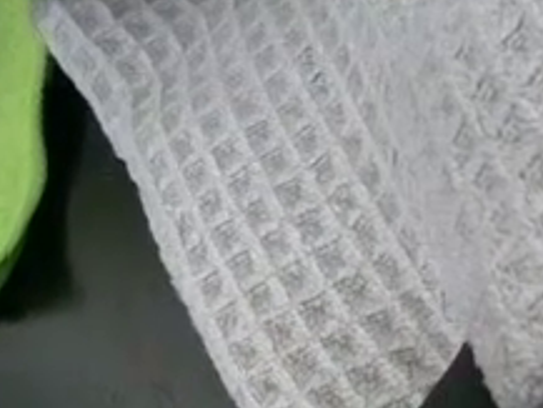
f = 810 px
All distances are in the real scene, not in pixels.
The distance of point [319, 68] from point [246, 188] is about 1 in.
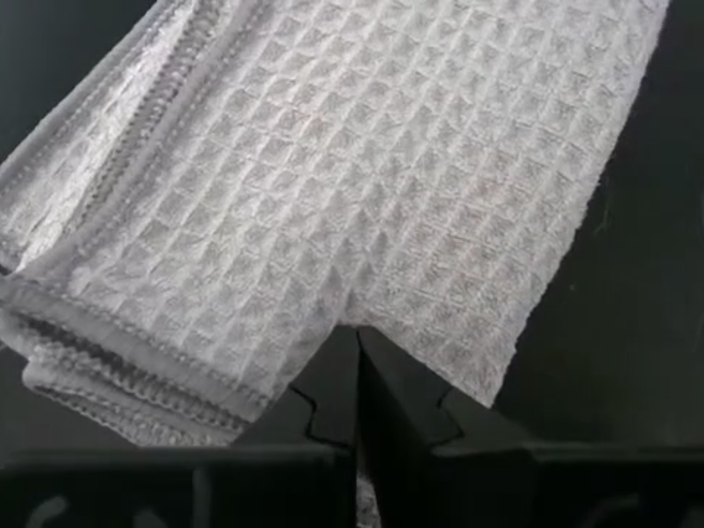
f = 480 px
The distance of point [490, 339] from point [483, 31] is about 3 in.
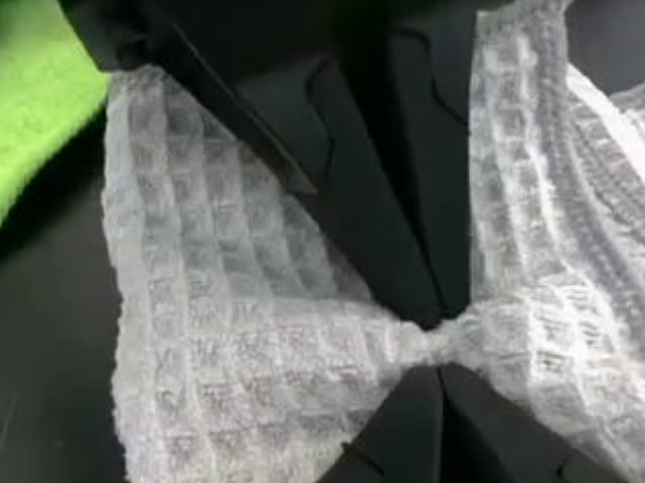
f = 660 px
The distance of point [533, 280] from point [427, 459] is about 3 in.
